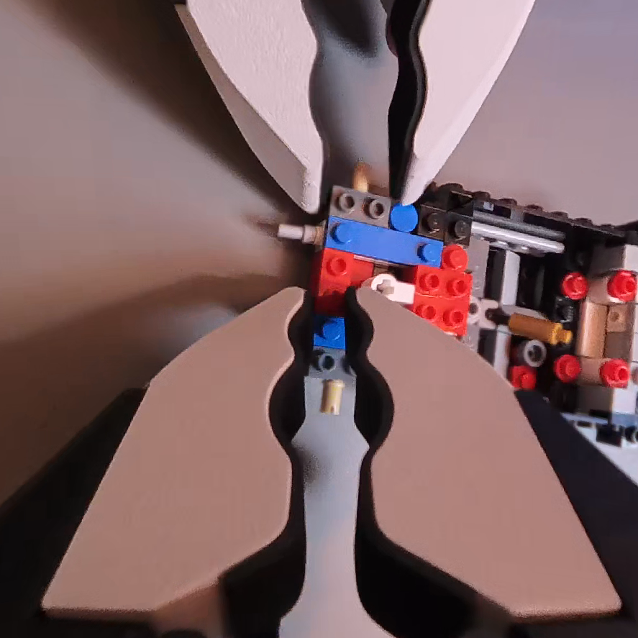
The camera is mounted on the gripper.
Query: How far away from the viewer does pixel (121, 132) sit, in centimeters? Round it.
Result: Around 14 centimeters.
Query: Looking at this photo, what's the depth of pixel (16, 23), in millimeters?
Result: Around 135 millimeters.
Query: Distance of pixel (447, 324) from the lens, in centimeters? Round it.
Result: Around 15 centimeters.
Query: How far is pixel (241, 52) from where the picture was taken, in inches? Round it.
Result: Around 4 inches.
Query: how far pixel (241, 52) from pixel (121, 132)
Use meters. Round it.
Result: Around 0.04 meters.
